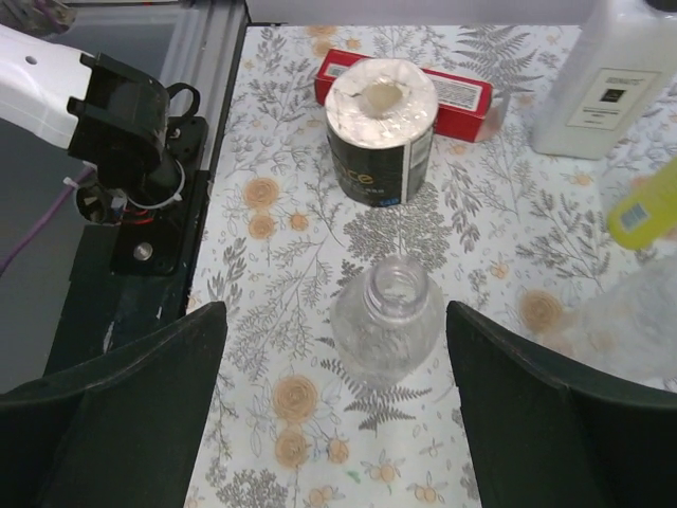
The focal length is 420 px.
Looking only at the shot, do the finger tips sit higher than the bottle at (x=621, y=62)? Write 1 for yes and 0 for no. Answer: 0.
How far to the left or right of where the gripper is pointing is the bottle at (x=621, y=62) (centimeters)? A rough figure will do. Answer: Right by 23 centimeters.
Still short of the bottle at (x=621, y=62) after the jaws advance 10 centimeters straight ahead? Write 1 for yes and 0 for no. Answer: 1
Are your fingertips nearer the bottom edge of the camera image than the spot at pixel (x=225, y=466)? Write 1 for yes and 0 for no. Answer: 0.
